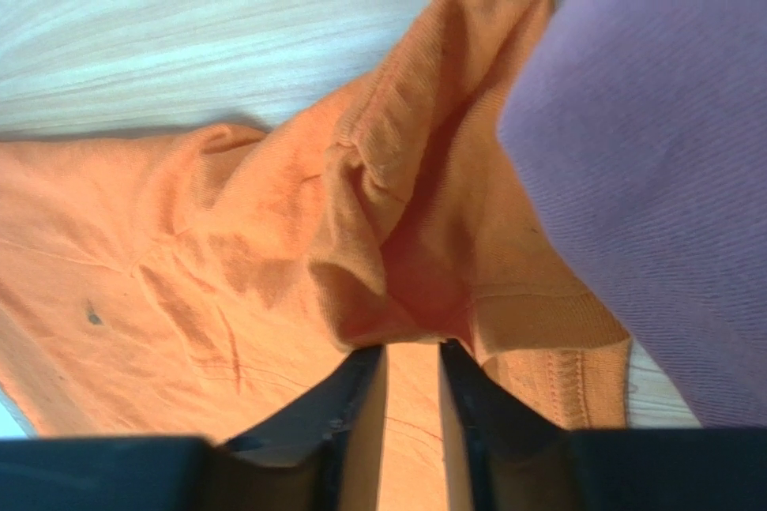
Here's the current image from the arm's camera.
I need to know whether the orange cloth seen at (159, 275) is less than 6.2 cm from the hand's fingertips. no
